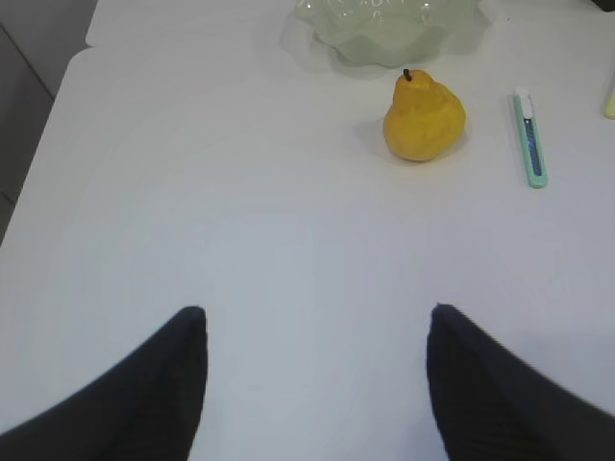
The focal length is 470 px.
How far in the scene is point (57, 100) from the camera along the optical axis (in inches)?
24.26

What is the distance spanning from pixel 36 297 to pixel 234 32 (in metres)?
0.42

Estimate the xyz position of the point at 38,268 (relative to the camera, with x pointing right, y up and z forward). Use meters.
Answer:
(-0.256, -0.051, 0.454)

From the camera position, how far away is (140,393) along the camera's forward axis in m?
0.08

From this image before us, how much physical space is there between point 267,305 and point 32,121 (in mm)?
1069

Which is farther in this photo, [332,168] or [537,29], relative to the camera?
[537,29]

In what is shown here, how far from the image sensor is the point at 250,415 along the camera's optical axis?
345mm

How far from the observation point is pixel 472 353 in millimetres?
92

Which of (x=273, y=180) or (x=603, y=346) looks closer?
(x=603, y=346)

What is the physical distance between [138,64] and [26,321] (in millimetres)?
369

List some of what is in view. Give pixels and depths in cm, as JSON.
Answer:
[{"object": "pear", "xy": [423, 119], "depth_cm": 41.4}]

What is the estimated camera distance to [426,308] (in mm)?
372

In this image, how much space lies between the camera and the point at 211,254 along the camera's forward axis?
1.425 ft

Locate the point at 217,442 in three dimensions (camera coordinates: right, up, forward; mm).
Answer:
(-64, -161, 338)

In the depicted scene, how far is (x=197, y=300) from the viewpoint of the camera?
407 mm

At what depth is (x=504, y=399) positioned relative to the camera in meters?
0.08

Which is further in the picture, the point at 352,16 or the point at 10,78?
the point at 10,78

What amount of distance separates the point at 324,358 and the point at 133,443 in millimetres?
298
